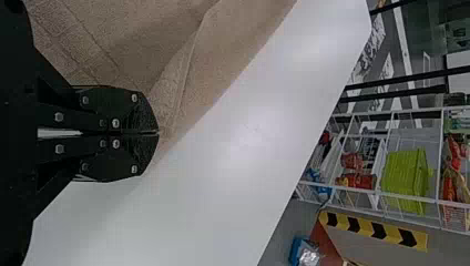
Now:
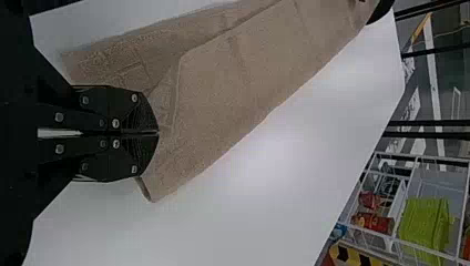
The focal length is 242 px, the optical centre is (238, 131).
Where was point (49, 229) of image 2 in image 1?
out of view
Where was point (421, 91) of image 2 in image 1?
[393, 57]
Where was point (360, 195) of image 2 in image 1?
[342, 157]
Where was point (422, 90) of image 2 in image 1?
[394, 56]
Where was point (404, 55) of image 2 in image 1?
[372, 13]
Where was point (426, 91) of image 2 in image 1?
[398, 57]
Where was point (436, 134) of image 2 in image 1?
[409, 91]
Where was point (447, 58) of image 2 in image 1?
[414, 23]
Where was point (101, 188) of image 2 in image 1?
out of view
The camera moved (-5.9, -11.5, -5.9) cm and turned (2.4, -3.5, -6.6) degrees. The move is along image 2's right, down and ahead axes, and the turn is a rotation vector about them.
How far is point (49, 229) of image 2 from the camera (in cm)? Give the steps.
Same point in image 1: out of view, so can't triangulate
Depth by eye ≈ 23.9 cm
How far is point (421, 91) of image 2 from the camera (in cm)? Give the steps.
Same point in image 1: (393, 57)
Lens distortion: small
Corrected for the turn = (393, 57) rotated by (-2.4, 3.5, 6.6) degrees = (420, 85)
Shift in y = 85 − 91 = -6 px, too small to triangulate
Depth by eye ≈ 425.7 cm
